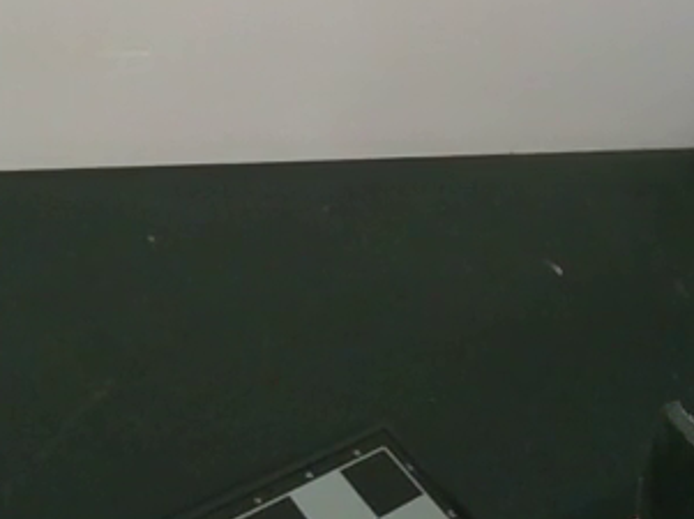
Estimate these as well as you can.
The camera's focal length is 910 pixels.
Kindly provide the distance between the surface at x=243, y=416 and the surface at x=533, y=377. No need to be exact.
19 cm.

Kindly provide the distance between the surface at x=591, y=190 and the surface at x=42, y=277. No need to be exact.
48 cm.

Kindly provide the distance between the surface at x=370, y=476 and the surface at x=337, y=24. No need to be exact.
36 cm.

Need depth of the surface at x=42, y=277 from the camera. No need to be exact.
55 cm.

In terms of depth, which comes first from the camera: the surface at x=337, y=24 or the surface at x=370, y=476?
The surface at x=370, y=476.

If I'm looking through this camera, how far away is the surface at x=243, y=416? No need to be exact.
50 cm.

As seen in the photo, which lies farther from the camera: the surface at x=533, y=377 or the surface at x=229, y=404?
The surface at x=533, y=377.

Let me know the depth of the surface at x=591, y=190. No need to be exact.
80 cm.

